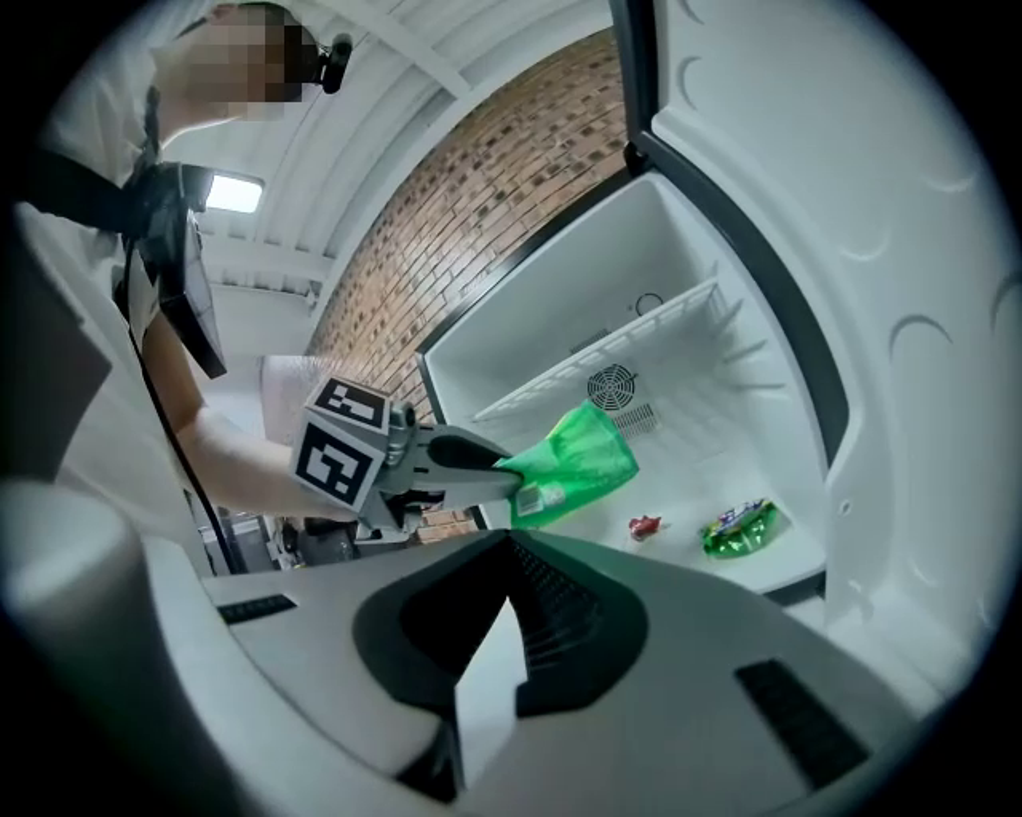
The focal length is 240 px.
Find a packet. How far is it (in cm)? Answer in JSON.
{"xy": [570, 461], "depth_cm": 20.9}
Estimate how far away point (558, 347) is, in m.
0.431
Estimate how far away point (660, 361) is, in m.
0.340
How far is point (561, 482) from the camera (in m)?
0.207
